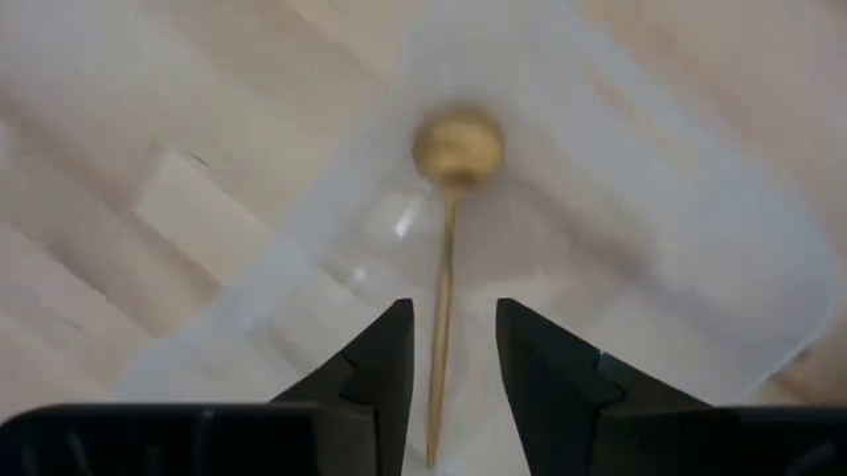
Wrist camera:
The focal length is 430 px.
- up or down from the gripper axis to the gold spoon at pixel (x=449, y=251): down
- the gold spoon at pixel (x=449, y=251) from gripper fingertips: 3.8 in
